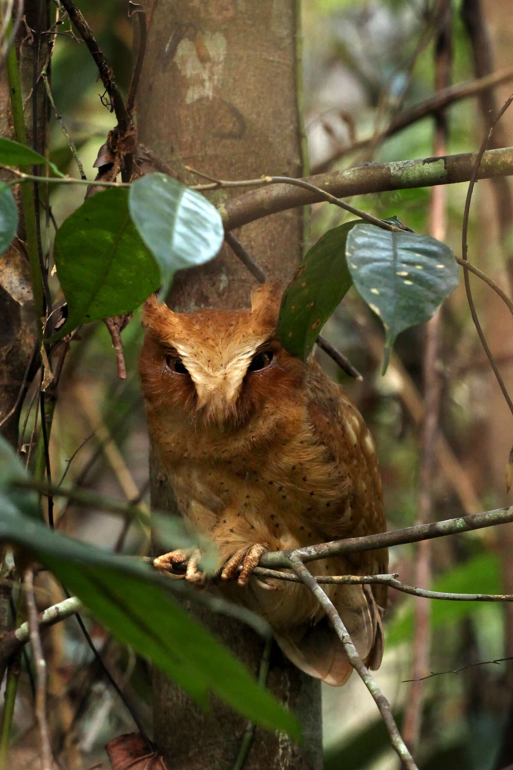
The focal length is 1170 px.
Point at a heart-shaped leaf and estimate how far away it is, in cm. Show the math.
Location: (103, 260)
Edges: (98, 319), (108, 189)
Size in the image = sqrt((108 - 98)^2 + (319 - 189)^2) = 130 px
Real size: about 4.5 cm
Depth = focal length * real size / size in the image = 1170 * 4.5 / 130 = 40.5 cm
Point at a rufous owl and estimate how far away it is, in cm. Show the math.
Location: (266, 469)
Edges: (152, 296), (371, 666)
Size in the image = sqrt((371 - 152)^2 + (666 - 296)^2) = 430 px
Real size: about 18.3 cm
Depth = focal length * real size / size in the image = 1170 * 18.3 / 430 = 49.8 cm
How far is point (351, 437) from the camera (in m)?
0.519
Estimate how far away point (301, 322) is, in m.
0.409
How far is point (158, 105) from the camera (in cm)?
52.4
